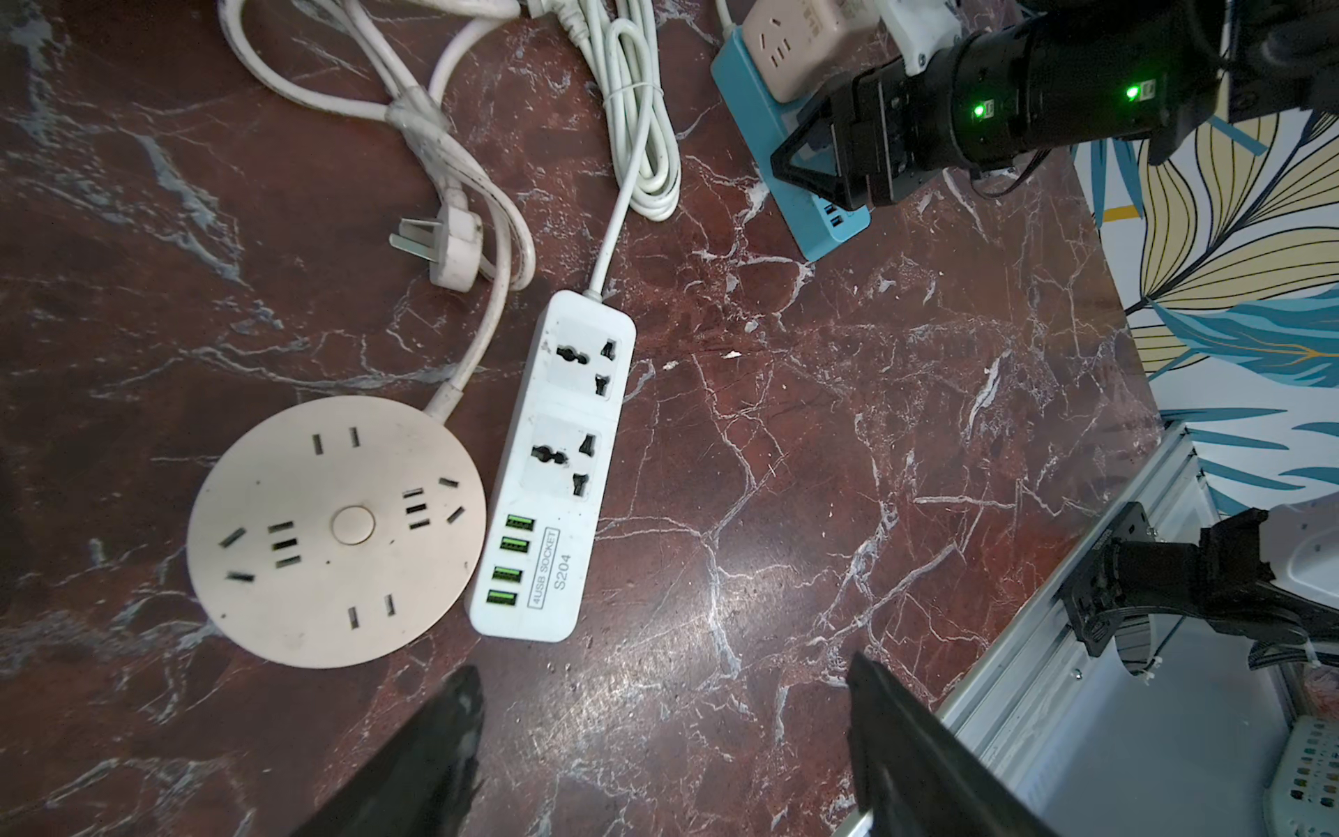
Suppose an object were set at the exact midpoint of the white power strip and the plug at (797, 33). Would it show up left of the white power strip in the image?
No
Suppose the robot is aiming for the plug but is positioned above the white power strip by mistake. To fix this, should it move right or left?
Right
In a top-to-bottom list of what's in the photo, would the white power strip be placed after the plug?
Yes
